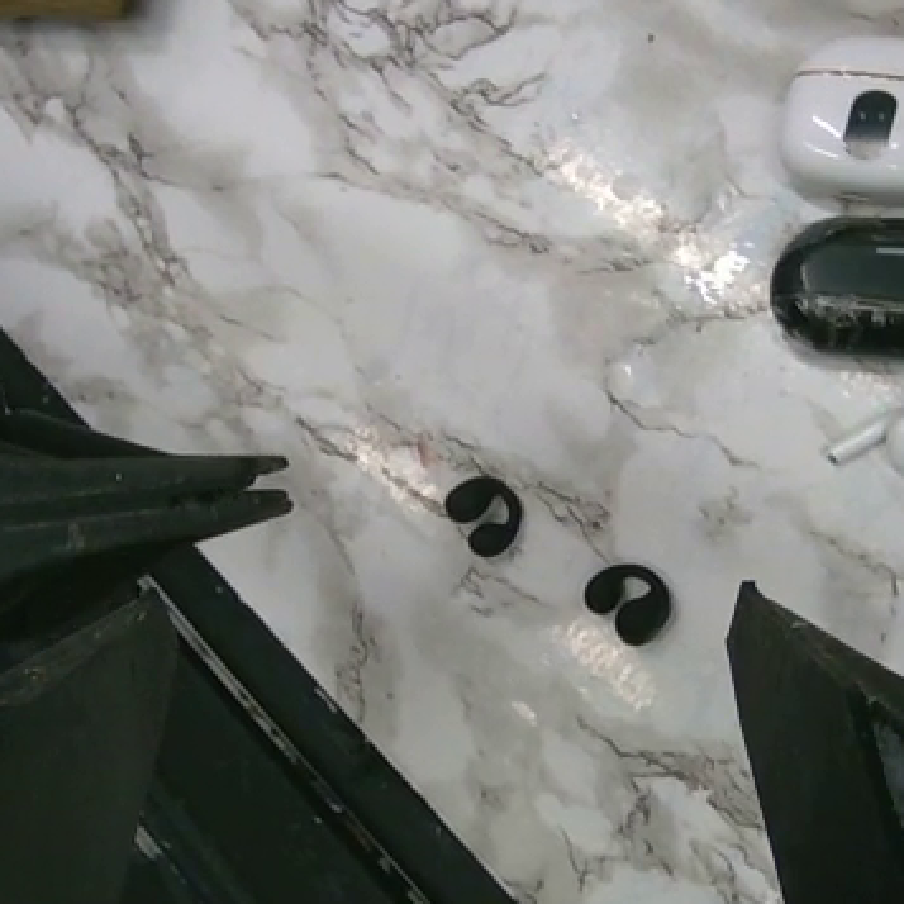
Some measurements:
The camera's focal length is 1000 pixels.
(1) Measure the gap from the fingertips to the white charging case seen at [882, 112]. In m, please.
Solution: 0.21
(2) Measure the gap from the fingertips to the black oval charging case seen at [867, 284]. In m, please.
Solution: 0.18
